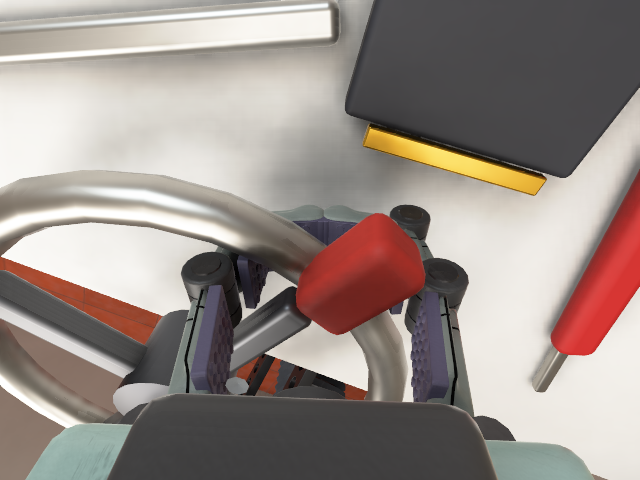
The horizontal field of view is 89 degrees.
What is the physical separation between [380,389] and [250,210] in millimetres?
89

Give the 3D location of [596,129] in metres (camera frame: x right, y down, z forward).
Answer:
(0.095, -0.038, 0.112)

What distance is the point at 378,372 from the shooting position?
123 millimetres

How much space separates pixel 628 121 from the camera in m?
0.126

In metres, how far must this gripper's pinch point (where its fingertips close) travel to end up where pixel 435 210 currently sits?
0.055

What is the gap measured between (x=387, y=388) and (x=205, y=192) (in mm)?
99

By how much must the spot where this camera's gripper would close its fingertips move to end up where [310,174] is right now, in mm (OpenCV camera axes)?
(-7, -21, 11)

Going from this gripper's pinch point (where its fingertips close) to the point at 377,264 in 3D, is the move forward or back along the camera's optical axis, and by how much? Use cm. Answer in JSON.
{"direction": "back", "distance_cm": 6.3}

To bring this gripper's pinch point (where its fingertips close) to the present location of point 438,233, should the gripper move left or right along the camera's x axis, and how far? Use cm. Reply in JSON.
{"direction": "right", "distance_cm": 5.7}

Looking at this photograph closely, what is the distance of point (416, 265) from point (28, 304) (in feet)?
0.434

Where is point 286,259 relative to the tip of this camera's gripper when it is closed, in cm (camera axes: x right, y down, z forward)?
(-1.2, 1.5, -4.5)

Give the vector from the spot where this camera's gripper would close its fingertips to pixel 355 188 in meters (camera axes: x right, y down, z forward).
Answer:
(0.014, -0.015, 0.013)

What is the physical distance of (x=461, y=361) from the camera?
0.080 metres

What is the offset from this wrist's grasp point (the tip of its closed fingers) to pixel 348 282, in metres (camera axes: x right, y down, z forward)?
(0.004, 0.020, -0.059)

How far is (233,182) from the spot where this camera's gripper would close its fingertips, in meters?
0.051

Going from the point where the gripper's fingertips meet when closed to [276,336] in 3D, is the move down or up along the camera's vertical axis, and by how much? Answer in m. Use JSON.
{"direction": "down", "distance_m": 0.041}

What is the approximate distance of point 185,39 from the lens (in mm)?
114

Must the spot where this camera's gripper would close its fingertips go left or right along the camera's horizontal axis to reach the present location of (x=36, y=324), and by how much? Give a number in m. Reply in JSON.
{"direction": "left", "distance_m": 0.103}

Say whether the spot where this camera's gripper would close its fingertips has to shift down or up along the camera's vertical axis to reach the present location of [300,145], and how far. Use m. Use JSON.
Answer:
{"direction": "up", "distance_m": 0.032}

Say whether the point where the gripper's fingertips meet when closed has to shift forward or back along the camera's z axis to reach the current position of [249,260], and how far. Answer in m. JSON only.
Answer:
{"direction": "back", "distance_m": 0.038}
